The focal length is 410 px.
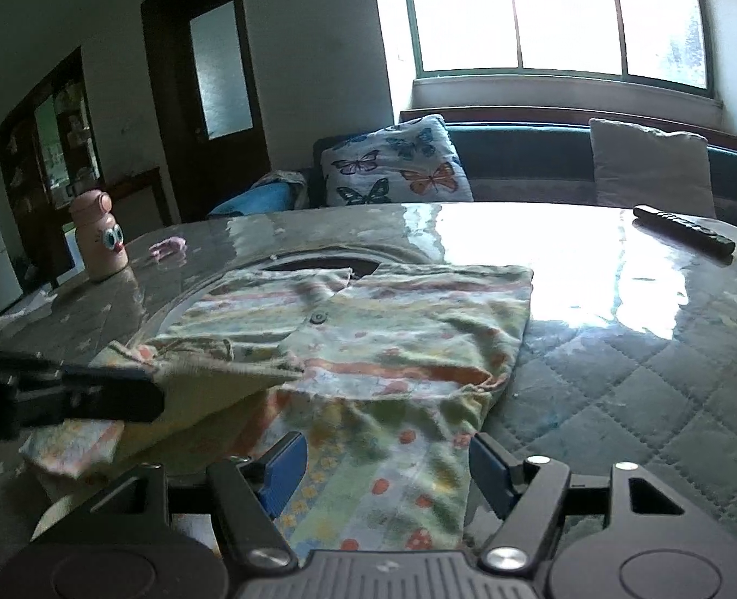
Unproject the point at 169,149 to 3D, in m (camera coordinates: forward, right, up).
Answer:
(2.496, -1.413, 1.098)

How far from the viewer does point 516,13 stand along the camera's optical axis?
202.0 cm

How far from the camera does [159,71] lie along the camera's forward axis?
88.82 inches

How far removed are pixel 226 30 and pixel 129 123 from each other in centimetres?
97.7

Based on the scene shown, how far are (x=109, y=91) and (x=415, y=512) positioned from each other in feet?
11.39

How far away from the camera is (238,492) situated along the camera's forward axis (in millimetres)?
77

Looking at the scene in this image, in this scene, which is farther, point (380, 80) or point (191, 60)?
point (191, 60)

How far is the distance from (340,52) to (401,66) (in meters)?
0.42

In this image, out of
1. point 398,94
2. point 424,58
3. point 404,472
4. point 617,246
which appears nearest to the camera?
point 404,472

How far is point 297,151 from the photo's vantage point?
2.18m

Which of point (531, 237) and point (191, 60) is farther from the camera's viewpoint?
point (191, 60)

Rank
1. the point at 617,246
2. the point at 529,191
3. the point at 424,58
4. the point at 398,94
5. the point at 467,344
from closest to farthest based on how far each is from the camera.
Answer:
the point at 467,344
the point at 617,246
the point at 529,191
the point at 398,94
the point at 424,58

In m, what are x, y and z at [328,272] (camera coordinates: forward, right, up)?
(0.417, -0.042, 0.028)

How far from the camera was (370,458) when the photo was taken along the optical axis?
0.19 meters

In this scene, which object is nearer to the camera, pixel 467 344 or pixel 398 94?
pixel 467 344

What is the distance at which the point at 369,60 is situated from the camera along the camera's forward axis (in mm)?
1851

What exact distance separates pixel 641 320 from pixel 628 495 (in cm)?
26.3

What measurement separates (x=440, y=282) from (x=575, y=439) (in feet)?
0.66

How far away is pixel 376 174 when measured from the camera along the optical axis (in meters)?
1.70

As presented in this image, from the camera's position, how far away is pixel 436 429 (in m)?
0.19

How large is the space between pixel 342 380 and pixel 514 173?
5.789 ft

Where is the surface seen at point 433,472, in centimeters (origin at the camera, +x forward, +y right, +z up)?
(17.1, 2.9, -7.9)

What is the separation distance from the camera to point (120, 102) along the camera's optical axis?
7.800ft
